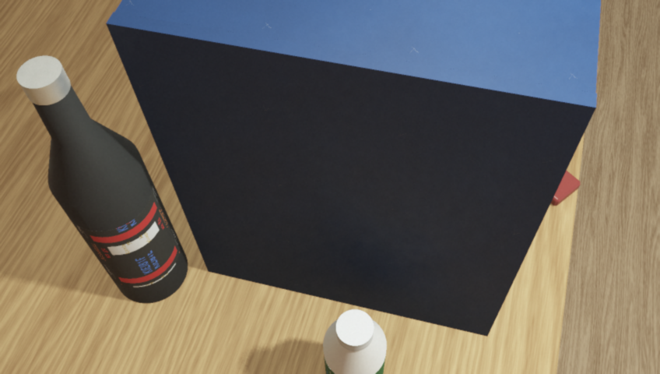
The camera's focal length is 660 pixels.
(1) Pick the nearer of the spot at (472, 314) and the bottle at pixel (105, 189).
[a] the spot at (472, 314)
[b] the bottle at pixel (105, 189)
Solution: b
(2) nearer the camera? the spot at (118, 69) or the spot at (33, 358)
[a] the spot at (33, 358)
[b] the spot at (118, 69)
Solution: a
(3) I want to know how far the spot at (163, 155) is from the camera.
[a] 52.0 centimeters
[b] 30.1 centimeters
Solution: a
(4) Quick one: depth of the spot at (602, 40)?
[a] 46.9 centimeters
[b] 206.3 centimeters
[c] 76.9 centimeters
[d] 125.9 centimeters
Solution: b
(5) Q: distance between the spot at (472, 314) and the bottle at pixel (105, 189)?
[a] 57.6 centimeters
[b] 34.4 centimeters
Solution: b
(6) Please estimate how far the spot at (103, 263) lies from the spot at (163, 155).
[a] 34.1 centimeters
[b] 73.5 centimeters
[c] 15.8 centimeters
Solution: c
